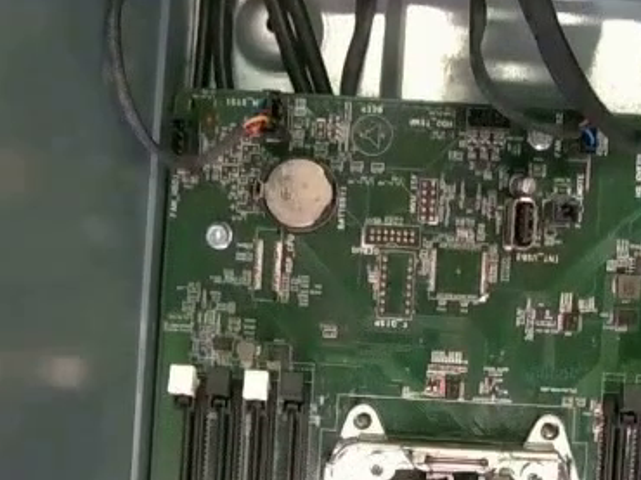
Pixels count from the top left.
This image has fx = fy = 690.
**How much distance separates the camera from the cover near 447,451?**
Roughly 198 mm from the viewpoint.

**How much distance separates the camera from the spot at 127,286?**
Roughly 195 mm from the viewpoint.

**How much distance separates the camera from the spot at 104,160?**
Roughly 177 mm from the viewpoint.

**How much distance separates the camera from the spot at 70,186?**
Roughly 162 mm from the viewpoint.

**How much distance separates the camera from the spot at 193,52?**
Roughly 226 mm from the viewpoint.

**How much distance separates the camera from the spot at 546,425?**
Roughly 200 mm from the viewpoint.

